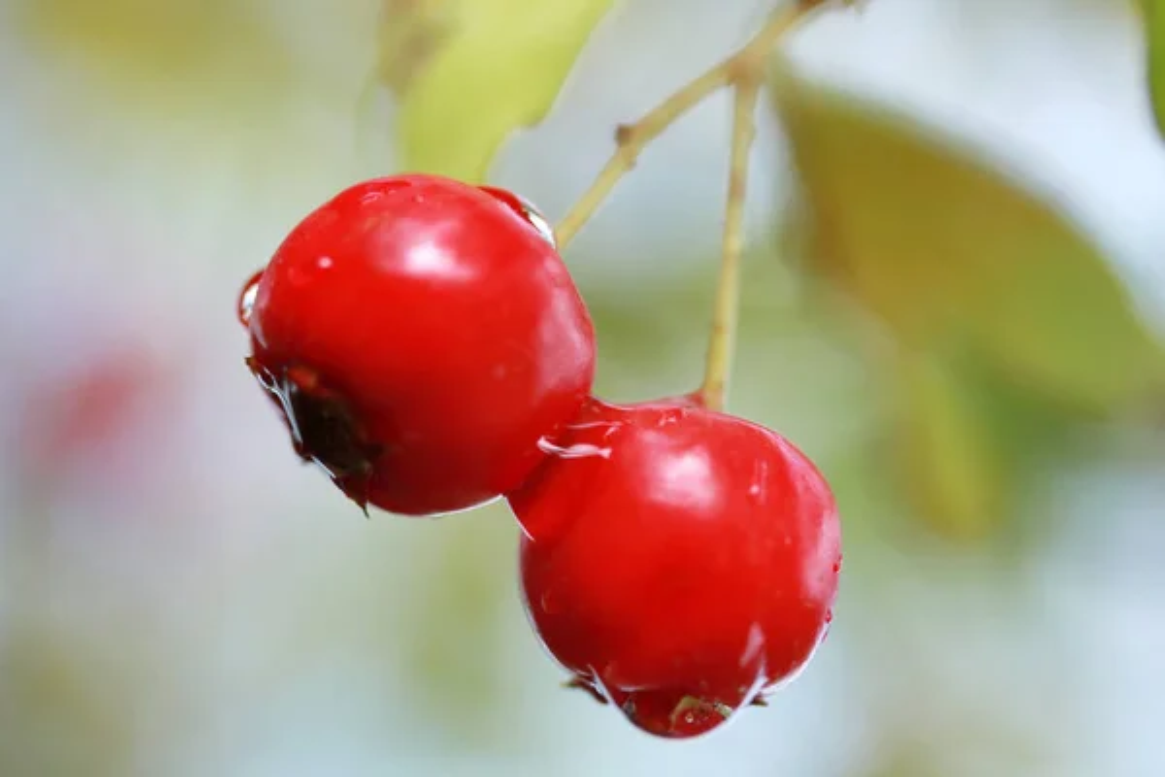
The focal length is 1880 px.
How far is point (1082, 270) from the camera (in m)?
0.075
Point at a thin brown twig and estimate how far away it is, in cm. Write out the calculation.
Position in the image: (731, 243)
Edges: (715, 406), (750, 68)
Size in the image = √((750 − 715)² + (406 − 68)²) = 340 px
True size ≈ 1.0 cm
Depth = focal length × true size / size in the image = 1880 × 1.0 / 340 = 5.5 cm
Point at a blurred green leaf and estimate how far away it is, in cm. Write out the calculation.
Position in the image: (960, 255)
Edges: (773, 92), (1154, 391)
Size in the image = √((1154 − 773)² + (391 − 92)²) = 484 px
True size ≈ 2.0 cm
Depth = focal length × true size / size in the image = 1880 × 2.0 / 484 = 7.8 cm
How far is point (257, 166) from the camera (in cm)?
11.1
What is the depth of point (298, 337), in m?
0.047
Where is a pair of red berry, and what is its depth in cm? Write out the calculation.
Position in the image: (519, 420)
Edges: (292, 234), (798, 665)
Size in the image = √((798 − 292)² + (665 − 234)²) = 665 px
True size ≈ 1.7 cm
Depth = focal length × true size / size in the image = 1880 × 1.7 / 665 = 4.8 cm
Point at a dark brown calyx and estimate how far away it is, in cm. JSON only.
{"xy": [323, 428], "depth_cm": 4.7}
